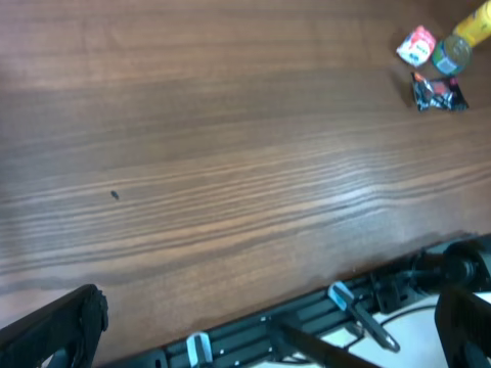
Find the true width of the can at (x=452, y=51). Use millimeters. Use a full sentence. The physical width of the can at (x=452, y=51) comes out to 79 millimetres.
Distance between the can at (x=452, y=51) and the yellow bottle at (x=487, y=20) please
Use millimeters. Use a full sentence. From the can at (x=452, y=51) to the yellow bottle at (x=487, y=20) it is 88 millimetres.
